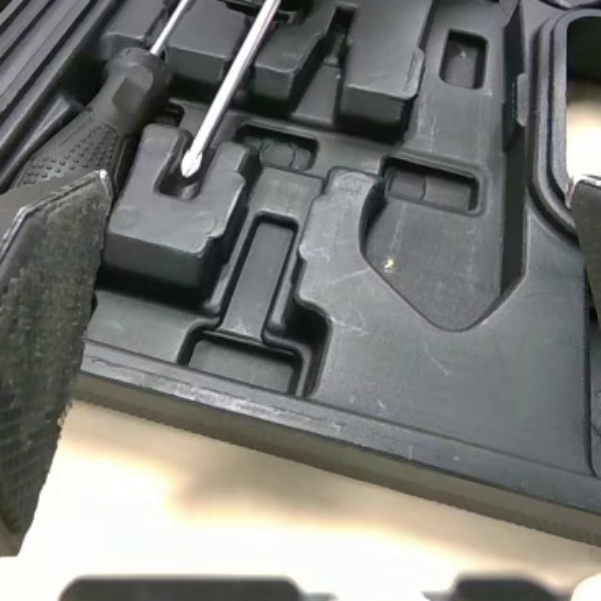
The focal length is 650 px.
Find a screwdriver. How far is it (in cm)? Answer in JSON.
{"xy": [132, 96], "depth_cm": 17.9}
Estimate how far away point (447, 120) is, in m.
0.206
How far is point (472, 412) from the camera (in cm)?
13.5
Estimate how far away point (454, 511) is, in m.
0.145
